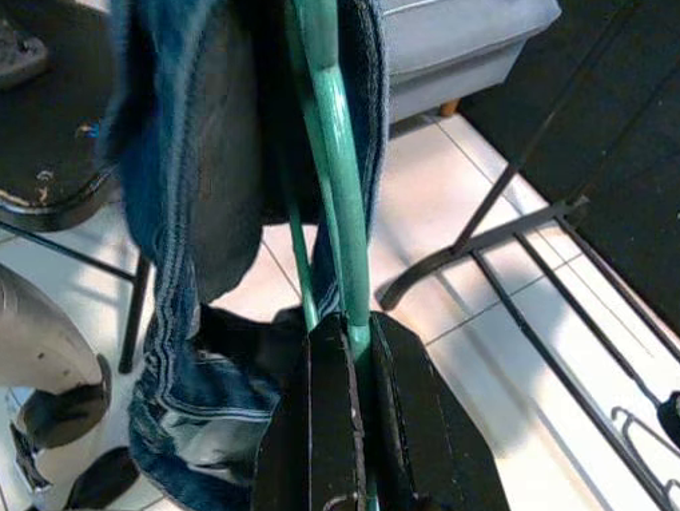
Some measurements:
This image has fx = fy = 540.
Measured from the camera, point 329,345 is 8.6 centimeters away.
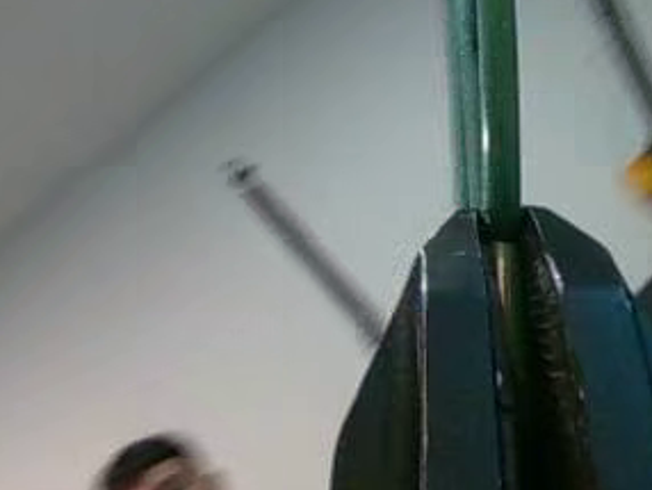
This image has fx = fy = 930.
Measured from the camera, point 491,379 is 7.5 centimeters away.
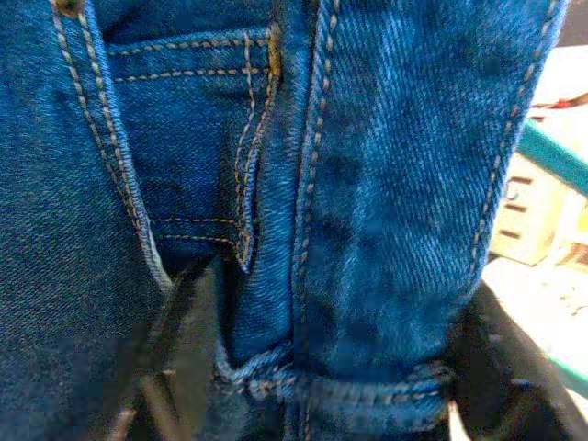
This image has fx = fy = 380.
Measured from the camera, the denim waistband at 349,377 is 8.2 centimeters away.
